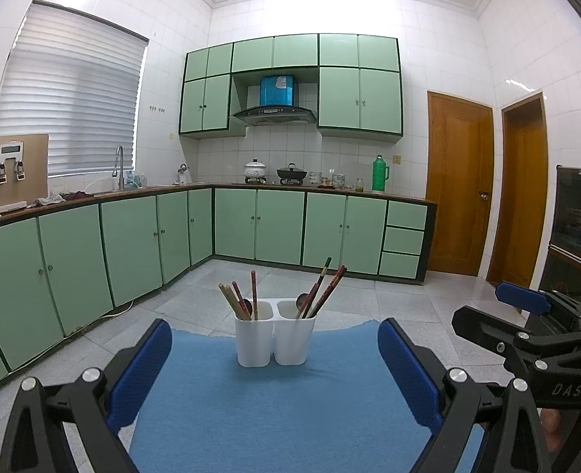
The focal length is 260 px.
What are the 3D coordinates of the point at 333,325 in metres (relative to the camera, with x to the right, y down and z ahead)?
(0.275, 0.552, 1.544)

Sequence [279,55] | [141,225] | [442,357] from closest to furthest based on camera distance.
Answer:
[442,357] → [141,225] → [279,55]

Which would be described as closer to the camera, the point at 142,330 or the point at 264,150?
the point at 142,330

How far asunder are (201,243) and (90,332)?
1413 millimetres

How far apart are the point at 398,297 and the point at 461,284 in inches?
38.18

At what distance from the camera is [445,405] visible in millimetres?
61

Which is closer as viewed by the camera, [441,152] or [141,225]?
[141,225]

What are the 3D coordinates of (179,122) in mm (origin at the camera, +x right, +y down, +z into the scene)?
(-1246, -1325, 2549)

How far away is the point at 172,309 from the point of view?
1562 millimetres

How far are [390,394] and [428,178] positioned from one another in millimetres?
2656

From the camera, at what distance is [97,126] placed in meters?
1.51

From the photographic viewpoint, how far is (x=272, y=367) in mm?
469

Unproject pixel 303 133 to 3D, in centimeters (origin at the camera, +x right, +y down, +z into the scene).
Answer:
(15.5, -114.4, 271.7)

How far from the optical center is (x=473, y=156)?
229.4 centimetres

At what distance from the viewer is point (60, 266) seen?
3.080ft

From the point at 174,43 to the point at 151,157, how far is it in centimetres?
142.7

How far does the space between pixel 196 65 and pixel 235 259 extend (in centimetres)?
229.2

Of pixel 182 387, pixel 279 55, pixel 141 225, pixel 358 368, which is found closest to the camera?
pixel 182 387

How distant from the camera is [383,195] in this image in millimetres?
2128

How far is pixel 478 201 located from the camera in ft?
7.82

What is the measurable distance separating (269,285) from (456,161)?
2404mm

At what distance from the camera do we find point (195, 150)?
2.96m

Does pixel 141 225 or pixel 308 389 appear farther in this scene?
pixel 141 225
